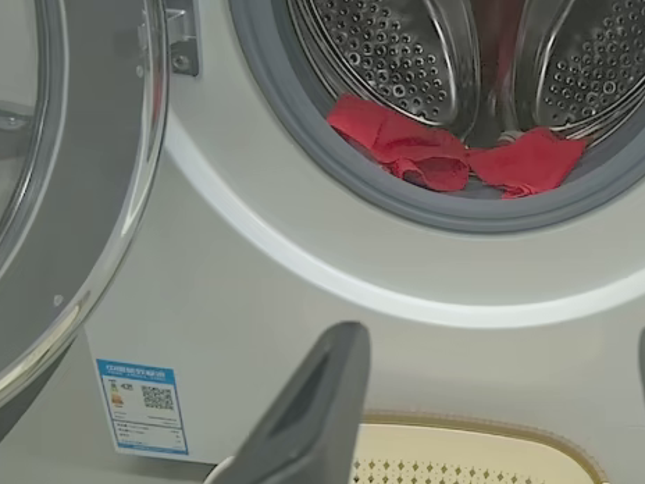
- More than 40 inches between the camera and the cream basket seen at 488,469?
Options: Yes | No
- No
- Which is at less depth: the point at 384,327 or the point at 171,395?
Options: the point at 171,395 | the point at 384,327
- the point at 384,327
- Checking: how far is the point at 195,412 from my camera right now?
Options: 6.4 inches | 11.8 inches | 21.8 inches | 3.5 inches
- 21.8 inches
- Give an estimate of the distance between the point at 171,395 and the point at 384,327.
Options: 7.0 inches | 3.4 inches | 14.4 inches | 29.9 inches
- 7.0 inches
- I want to know how far the point at 159,479 is from the cream basket seen at 488,469.
Options: 17.5 inches | 28.9 inches | 47.7 inches | 10.6 inches
- 10.6 inches
